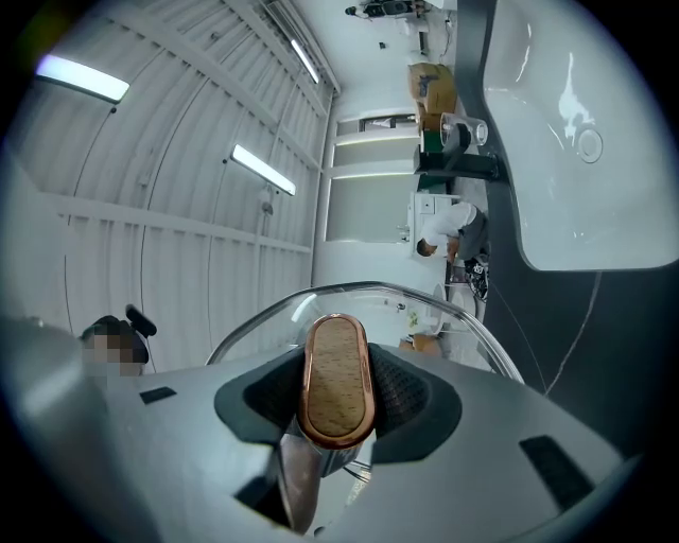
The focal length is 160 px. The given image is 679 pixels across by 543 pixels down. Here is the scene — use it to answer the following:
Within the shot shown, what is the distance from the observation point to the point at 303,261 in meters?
3.286

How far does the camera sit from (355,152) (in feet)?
10.767

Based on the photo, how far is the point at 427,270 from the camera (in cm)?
257.6

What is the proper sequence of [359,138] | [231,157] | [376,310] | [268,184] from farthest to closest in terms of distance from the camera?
1. [359,138]
2. [376,310]
3. [268,184]
4. [231,157]

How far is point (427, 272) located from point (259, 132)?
355.2cm

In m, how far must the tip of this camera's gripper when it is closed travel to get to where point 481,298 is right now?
1.848

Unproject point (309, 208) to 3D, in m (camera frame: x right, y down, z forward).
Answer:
(-0.646, -1.270, 3.280)

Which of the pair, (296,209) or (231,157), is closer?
(231,157)

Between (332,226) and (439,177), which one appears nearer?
(439,177)

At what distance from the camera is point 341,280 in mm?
3174

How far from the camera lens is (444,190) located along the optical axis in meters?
2.342

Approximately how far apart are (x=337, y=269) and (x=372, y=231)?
1.027 metres

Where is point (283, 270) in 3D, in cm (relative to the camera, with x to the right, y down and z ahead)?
(-100.4, 6.0, 279.9)

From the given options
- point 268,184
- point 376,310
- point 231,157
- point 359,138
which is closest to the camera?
point 231,157

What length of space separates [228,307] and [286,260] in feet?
4.362

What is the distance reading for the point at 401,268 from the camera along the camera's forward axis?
9.017 ft

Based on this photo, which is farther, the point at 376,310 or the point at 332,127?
the point at 332,127

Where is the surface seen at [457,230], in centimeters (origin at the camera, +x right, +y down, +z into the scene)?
(110.1, -34.4, 127.3)

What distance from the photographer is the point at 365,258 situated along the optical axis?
9.872ft

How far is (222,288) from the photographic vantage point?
5.569 feet

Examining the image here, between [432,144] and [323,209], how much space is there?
8.038 ft

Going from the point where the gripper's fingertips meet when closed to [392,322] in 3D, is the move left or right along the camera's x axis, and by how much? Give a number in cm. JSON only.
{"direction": "right", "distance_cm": 90.4}

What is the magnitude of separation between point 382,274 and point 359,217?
4.064 ft

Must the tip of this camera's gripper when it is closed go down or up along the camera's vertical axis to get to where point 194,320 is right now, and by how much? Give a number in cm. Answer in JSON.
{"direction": "down", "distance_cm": 53.2}

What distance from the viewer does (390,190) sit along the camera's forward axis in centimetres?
297.9

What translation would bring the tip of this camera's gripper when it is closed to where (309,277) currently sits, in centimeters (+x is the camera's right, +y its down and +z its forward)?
(-61.4, 14.7, 314.3)

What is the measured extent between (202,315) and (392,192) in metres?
3.661
